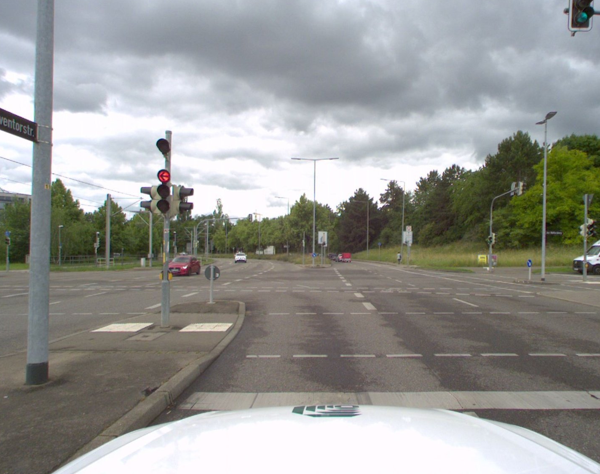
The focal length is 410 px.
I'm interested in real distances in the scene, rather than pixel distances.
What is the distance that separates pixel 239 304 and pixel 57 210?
50906mm

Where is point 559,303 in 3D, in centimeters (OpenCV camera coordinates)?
(756, 191, 1144)

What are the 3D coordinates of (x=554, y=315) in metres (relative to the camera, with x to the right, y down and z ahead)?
(5.91, 1.81, 9.13)

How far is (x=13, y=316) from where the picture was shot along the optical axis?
1047 cm

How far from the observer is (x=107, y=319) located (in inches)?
382

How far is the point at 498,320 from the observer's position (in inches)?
340

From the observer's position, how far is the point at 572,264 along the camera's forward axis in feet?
116

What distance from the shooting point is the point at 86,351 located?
6328mm

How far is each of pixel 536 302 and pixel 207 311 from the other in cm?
937

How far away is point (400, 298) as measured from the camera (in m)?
13.2

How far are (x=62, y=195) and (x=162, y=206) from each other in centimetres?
6617

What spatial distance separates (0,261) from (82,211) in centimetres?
1727

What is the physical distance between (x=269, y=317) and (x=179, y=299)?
16.5 ft

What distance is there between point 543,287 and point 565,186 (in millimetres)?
35366

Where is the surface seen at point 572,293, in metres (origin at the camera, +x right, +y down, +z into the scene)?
(9.36, 1.93, 13.49)

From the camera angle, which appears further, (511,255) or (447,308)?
(511,255)

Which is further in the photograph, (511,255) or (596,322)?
(511,255)

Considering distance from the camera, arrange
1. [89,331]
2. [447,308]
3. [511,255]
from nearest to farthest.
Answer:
[89,331]
[447,308]
[511,255]

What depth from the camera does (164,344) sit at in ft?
21.9

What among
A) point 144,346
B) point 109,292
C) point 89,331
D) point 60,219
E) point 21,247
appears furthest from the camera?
point 21,247

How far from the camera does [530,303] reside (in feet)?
37.2

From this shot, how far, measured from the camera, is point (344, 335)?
7366 mm

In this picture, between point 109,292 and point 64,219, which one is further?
point 64,219
